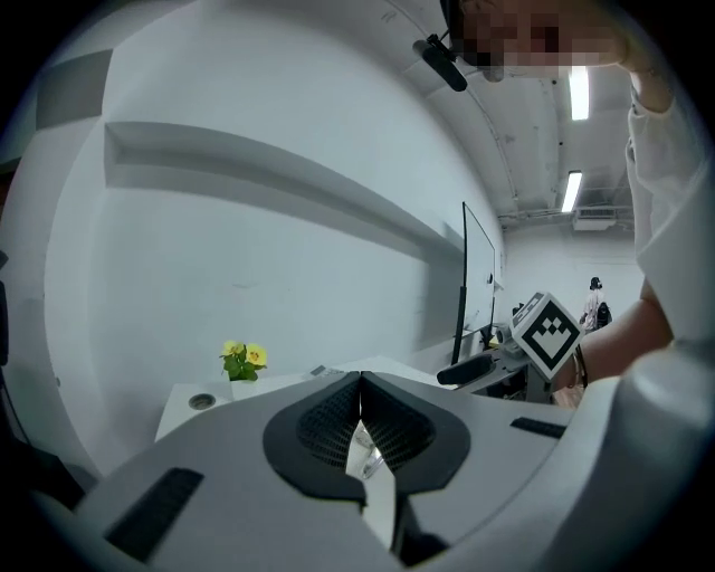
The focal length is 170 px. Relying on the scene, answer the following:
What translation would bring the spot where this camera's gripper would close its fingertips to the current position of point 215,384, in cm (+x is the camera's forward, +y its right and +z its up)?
(23.0, -40.1, -22.3)

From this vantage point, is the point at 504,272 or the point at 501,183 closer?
the point at 501,183

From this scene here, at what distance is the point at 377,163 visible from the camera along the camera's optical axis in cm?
67.6

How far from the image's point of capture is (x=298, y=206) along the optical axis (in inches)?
24.57

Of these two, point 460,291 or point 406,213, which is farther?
point 460,291

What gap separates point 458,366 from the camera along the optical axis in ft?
0.746

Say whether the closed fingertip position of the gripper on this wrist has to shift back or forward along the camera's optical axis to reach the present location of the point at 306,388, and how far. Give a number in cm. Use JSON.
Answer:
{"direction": "back", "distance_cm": 2.6}

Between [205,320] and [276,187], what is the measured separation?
544 millimetres

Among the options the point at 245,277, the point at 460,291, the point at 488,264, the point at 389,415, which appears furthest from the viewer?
the point at 488,264

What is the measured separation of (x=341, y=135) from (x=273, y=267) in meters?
0.599

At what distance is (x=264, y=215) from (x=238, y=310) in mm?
351

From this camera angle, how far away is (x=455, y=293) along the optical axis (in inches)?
63.15

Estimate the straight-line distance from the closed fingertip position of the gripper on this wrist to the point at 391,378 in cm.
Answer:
1.9

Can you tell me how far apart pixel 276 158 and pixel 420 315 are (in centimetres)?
122.6

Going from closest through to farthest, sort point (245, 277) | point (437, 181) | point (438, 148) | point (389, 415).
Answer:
1. point (389, 415)
2. point (245, 277)
3. point (437, 181)
4. point (438, 148)

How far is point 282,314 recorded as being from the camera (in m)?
0.597

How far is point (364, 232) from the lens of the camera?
0.839 m

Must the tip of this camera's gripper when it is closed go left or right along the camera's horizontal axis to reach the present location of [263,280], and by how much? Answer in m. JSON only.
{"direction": "left", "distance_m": 0.345}

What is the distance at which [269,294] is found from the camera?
56.8 centimetres

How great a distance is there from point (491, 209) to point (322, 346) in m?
3.808

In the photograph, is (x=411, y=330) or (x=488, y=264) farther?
(x=488, y=264)

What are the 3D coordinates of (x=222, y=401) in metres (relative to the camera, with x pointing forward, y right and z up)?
(0.292, -0.325, -0.283)

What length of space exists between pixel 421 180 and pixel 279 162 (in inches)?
32.82

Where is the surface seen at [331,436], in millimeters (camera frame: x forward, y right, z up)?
(72, -14, -82)

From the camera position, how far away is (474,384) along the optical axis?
0.499 ft

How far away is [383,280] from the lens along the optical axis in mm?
927

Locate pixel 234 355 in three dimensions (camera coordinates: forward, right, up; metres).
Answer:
(0.310, -0.276, -0.159)
